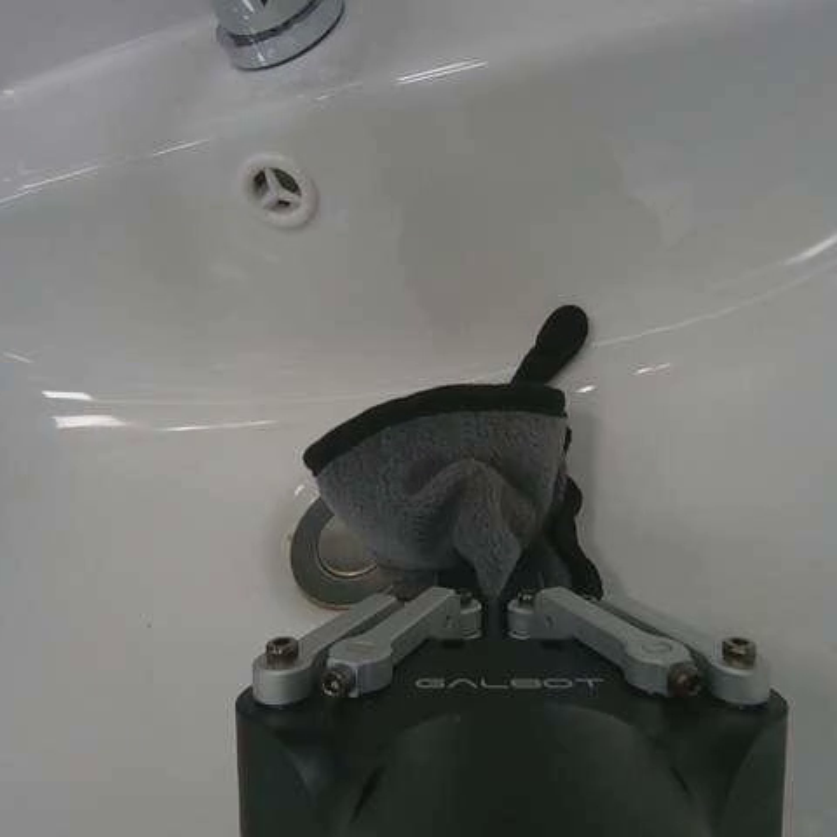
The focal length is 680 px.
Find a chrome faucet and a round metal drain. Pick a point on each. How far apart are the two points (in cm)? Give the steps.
Chrome faucet: at (264, 34), depth ≈ 24.6 cm
Round metal drain: at (276, 187), depth ≈ 24.6 cm
Difference in the image plane ≈ 5.7 cm
Depth difference = 24.6 - 24.6 = 0.0 cm
Total distance = √(difference in the image plane² + depth difference²) = √(5.7² + 0.0²) = 5.7 cm
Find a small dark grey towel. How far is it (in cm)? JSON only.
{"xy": [443, 504], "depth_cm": 17.6}
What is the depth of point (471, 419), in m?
0.181
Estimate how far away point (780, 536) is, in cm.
20.8
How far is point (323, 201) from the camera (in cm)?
24.7
